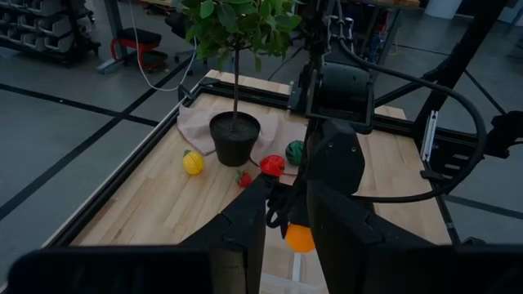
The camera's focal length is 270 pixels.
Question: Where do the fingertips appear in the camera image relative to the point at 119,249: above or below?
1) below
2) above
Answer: 2

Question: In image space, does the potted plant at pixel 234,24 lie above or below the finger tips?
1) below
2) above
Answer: 2

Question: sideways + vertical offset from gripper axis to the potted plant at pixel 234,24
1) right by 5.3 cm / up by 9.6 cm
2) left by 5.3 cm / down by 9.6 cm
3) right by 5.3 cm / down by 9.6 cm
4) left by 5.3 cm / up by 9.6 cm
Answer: 4

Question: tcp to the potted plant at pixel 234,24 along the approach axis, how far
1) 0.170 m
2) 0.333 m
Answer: 2

